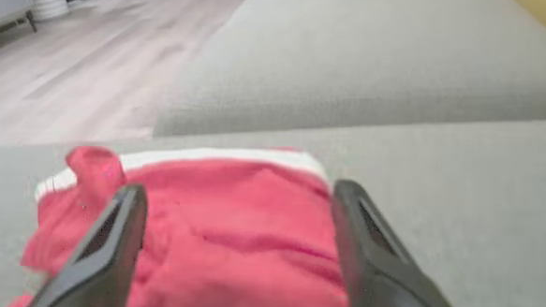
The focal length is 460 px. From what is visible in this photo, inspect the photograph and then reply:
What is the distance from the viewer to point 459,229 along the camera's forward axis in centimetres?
26.4

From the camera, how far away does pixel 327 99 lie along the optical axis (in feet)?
1.85

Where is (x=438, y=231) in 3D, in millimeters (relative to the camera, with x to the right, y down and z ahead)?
(91, 44, 264)

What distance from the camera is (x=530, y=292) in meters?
0.22

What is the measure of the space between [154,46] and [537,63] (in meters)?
1.85

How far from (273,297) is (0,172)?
348mm

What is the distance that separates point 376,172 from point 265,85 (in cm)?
29.7

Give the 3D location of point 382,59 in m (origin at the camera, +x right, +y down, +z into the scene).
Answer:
(0.136, -0.118, 0.593)

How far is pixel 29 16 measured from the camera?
2.88m

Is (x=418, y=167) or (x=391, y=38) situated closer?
(x=418, y=167)

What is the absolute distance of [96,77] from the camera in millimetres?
1855

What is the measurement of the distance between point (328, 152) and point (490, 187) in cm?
11.5

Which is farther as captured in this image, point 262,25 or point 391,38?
point 262,25

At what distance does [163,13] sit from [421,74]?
2503mm

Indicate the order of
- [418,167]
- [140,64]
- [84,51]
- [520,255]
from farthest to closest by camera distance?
[84,51] → [140,64] → [418,167] → [520,255]

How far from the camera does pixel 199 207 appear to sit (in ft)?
0.78

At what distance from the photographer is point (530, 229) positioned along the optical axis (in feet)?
0.86

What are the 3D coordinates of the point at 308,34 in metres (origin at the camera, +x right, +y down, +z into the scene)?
(0.052, -0.176, 0.692)

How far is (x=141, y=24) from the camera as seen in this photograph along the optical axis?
2591 millimetres

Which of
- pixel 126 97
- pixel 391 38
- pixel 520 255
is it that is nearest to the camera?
pixel 520 255

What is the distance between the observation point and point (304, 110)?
0.57 meters

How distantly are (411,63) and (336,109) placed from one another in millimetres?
110

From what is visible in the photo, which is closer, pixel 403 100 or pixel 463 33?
pixel 403 100
